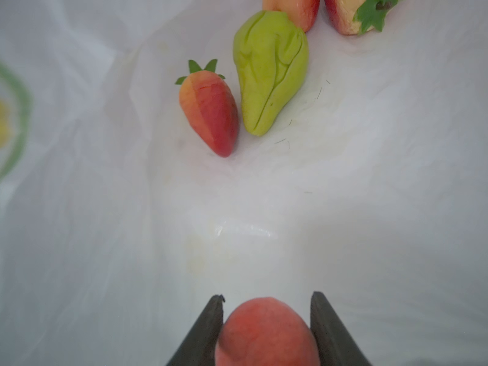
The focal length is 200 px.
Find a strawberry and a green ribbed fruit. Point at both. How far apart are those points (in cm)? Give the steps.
Strawberry: pixel (210, 110), depth ≈ 17.0 cm
Green ribbed fruit: pixel (270, 72), depth ≈ 16.8 cm
Offset across the image ≈ 5.8 cm
Depth offset = 17.0 − 16.8 = 0.2 cm
Distance = √(offset across the image² + depth offset²) = √(5.8² + 0.2²) = 5.8 cm
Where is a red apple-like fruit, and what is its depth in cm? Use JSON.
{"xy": [265, 332], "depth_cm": 7.3}
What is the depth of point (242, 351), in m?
0.07
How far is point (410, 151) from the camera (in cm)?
15.6
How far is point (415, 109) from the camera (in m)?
0.16
